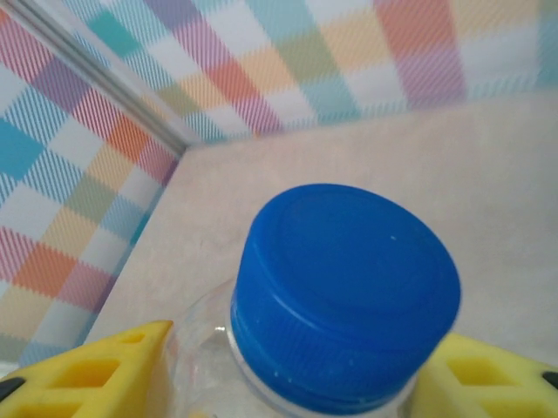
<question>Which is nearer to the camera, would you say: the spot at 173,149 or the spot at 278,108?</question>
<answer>The spot at 278,108.</answer>
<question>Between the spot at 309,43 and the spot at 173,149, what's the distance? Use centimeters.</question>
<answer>51.4 centimetres.</answer>
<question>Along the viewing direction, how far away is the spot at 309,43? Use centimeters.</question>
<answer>53.9 centimetres.</answer>
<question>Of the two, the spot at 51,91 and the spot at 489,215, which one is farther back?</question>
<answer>The spot at 51,91.</answer>
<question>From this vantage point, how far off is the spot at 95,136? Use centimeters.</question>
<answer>76.9 centimetres.</answer>
